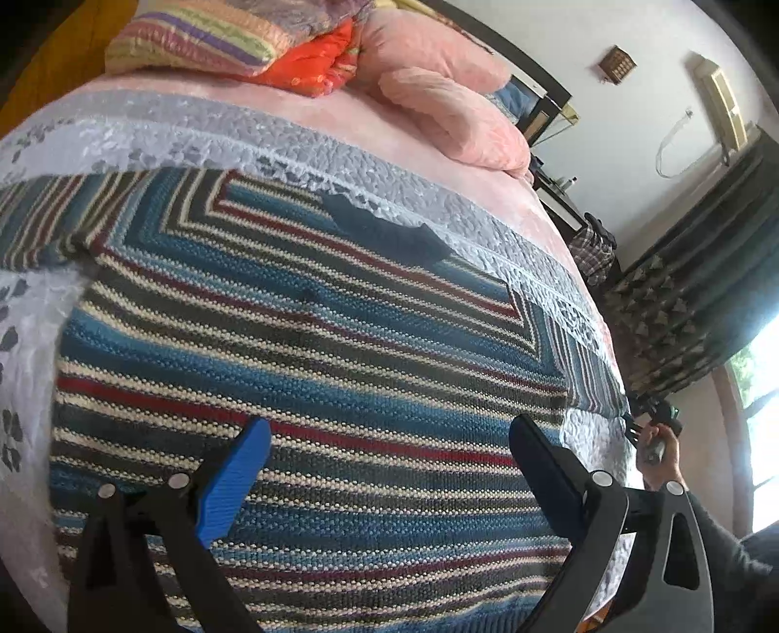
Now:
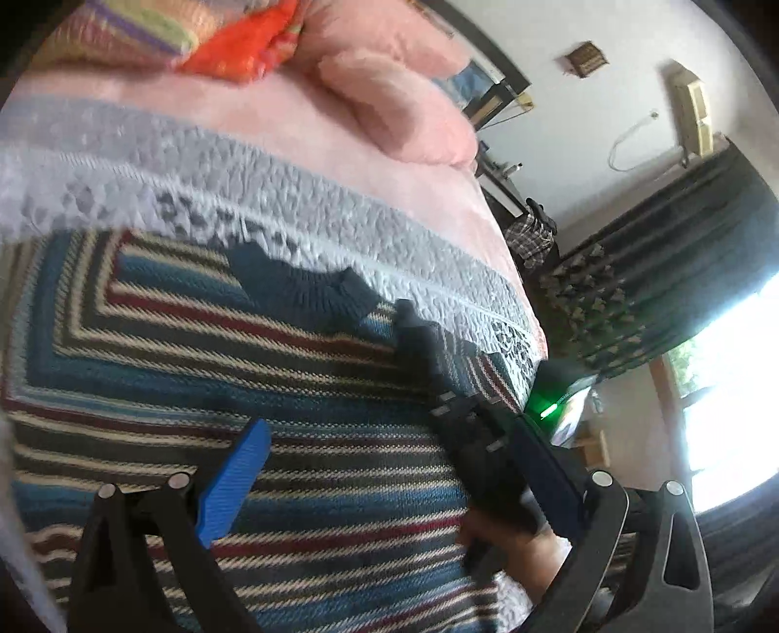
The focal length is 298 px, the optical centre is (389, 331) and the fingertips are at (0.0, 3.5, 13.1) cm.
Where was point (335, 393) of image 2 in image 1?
[413, 310]
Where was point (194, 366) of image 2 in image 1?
[286, 263]
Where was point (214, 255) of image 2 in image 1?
[308, 194]
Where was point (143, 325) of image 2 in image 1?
[244, 228]
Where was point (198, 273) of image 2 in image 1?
[295, 205]
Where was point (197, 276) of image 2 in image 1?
[294, 207]
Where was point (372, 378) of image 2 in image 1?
[448, 307]
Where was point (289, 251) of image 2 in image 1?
[372, 208]
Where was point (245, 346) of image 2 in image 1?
[334, 258]
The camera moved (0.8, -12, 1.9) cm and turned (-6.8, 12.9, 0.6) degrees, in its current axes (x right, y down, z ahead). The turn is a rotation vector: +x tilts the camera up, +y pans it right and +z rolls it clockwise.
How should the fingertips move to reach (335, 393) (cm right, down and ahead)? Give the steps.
Match in image 1: (413, 310)
Lens distortion: small
With the camera's turn undone = (413, 310) rotated by (6.8, -12.9, -0.6) degrees = (345, 274)
Shift in y = 274 − 393 = -119 px
Pixels from centre = 274 − 331 = -57 px
Depth = (focal length × move down − pixels from centre × move ahead) ÷ shift = (298 × (-12) − (-57) × 1.9) ÷ (-119) = (-3576 − (-108.3)) ÷ (-119) = -3467.7 ÷ (-119) = 29.1 cm
Right of the camera ≈ -5.5 cm
Down from the camera ≈ 6.3 cm
From the fingertips = (right, down, depth) − fingertips = (-5.5, 6.3, 29.1) − (0.0, 3.5, 13.1) = (-5.5, 2.8, 16.0) cm
Between the fingers? no
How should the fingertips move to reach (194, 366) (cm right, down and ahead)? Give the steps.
Match in image 1: (286, 263)
Lens distortion: too large to triangulate
Estimated depth ≈ 20.7 cm
Right of the camera ≈ -16.0 cm
Down from the camera ≈ 3.0 cm
From the fingertips = (right, down, depth) − fingertips = (-16.0, 3.0, 20.7) − (0.0, 3.5, 13.1) = (-16.0, -0.5, 7.6) cm
Between the fingers? no
